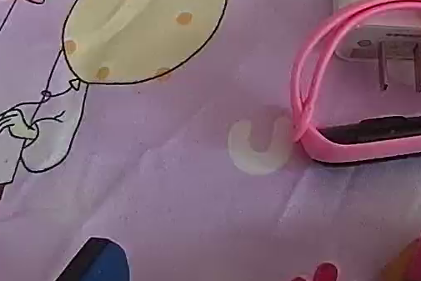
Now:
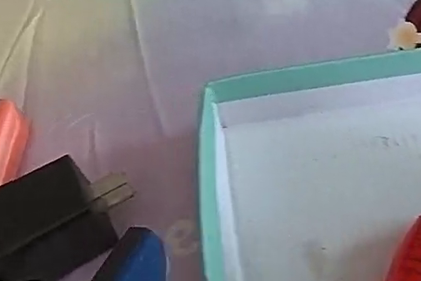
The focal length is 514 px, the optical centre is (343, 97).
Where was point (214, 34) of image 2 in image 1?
out of view
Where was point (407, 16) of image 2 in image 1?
out of view
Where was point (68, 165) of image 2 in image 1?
out of view
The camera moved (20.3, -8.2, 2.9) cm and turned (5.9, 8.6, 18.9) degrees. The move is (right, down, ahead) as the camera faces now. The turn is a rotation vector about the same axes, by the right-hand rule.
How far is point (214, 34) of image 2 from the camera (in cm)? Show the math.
In image 1: out of view, so can't triangulate
Depth ≈ 24.0 cm
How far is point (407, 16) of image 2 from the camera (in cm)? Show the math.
In image 1: out of view, so can't triangulate
Depth ≈ 25.5 cm
